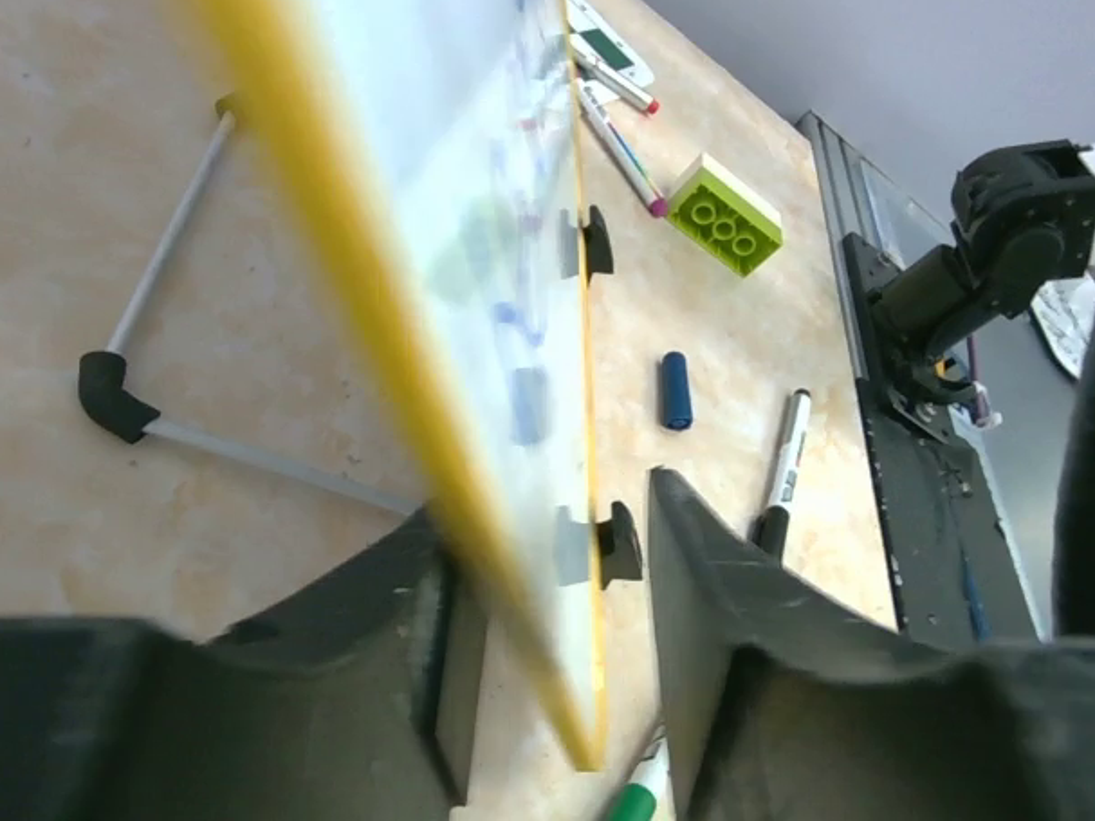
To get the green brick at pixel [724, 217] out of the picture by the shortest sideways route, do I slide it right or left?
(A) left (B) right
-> B
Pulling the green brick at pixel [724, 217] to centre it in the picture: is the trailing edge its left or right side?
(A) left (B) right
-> B
